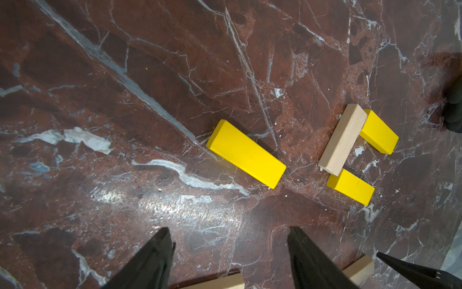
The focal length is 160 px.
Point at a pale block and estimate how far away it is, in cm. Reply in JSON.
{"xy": [347, 130], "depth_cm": 21.3}
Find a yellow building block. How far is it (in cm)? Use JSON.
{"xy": [230, 143], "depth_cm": 15.7}
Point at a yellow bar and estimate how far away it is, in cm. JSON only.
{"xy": [347, 183], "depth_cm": 23.2}
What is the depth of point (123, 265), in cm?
15.5
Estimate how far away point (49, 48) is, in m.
0.113
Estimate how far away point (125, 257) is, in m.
0.155
